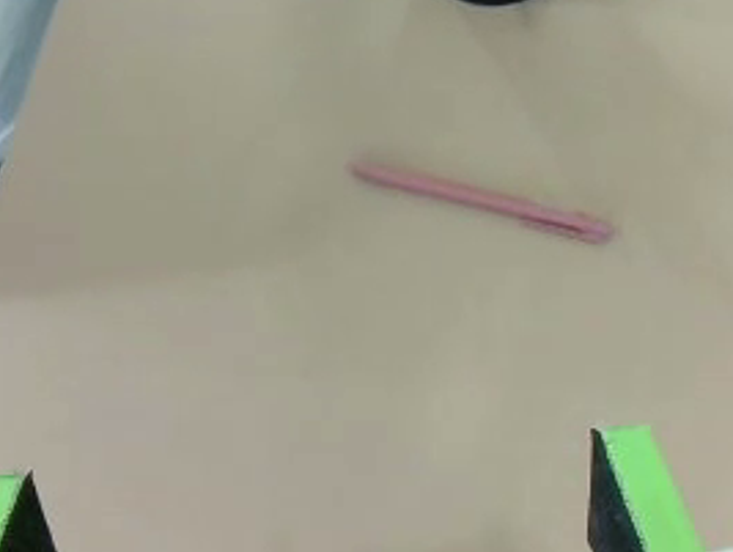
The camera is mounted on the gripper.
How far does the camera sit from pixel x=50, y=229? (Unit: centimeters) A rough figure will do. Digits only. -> 56
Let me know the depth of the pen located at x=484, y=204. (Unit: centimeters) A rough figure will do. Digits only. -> 52
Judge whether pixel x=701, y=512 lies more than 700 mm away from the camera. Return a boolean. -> false
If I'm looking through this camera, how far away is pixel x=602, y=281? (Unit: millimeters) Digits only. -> 503
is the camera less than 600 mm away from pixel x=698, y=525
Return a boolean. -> true
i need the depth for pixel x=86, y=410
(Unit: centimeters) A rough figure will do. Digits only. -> 53
